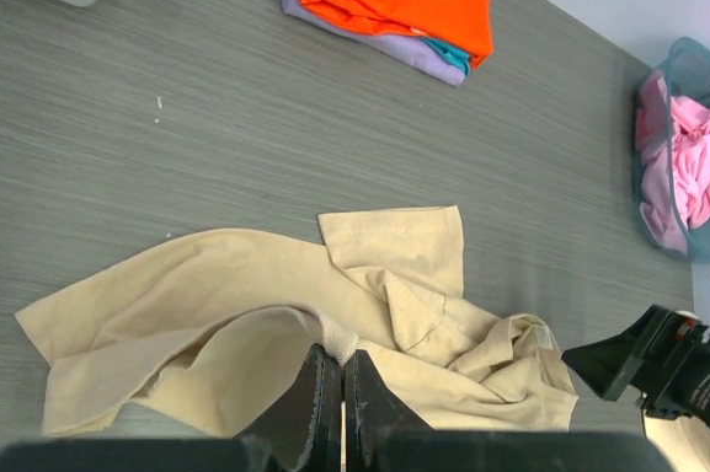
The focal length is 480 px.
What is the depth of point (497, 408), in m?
0.513
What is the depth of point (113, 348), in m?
0.359
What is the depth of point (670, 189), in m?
0.709
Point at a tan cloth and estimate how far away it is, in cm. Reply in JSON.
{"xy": [229, 294], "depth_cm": 42.3}
